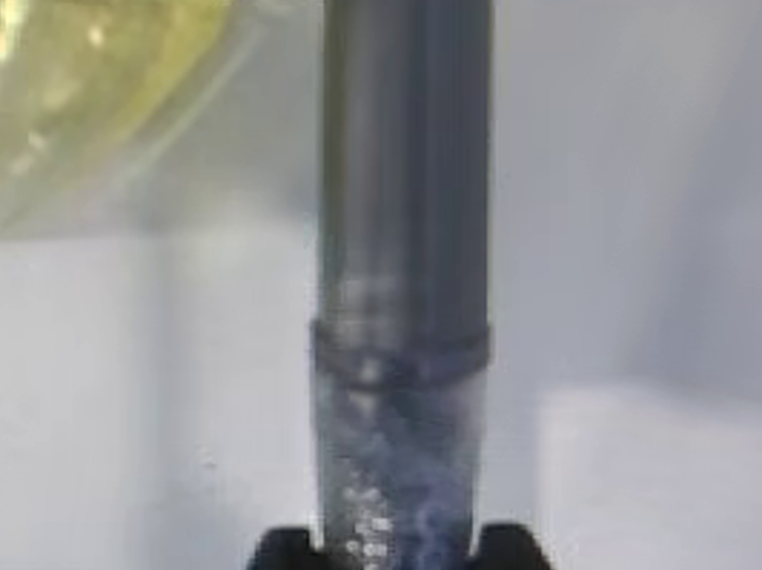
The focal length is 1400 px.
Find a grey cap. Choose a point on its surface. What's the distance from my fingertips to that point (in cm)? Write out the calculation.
Where the fingertips would meet: pixel (387, 566), depth ≈ 12.1 cm
Grey cap: pixel (408, 127), depth ≈ 10.2 cm
Forward = object depth - fingertip depth = 10.2 - 12.1 = -1.9 cm
Right of the fingertips ≈ 0.2 cm
Down from the fingertips ≈ -3.6 cm
Distance = √(forward² + right² + down²) = √((-1.9)² + 0.2² + (-3.6)²) = 4.1 cm
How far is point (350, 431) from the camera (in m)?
0.107
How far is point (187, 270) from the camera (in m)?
0.175
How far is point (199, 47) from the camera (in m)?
0.169
